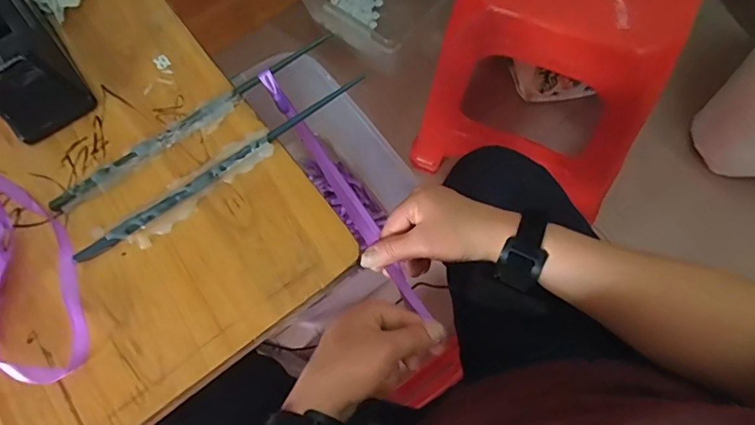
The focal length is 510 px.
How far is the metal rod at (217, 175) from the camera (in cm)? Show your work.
Edges: (75, 259), (363, 78)
Physical size ≈ 24.4 cm
Apparent size = √((363 - 75)² + (259 - 78)²) = 340 px
Depth = focal length × physical size / apparent size = 510 × 24.4 / 340 = 36.6 cm
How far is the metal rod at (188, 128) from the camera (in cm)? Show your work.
Edges: (49, 209), (329, 37)
Physical size ≈ 24.4 cm
Apparent size = √((329 - 49)² + (209 - 37)²) = 329 px
Depth = focal length × physical size / apparent size = 510 × 24.4 / 329 = 37.8 cm
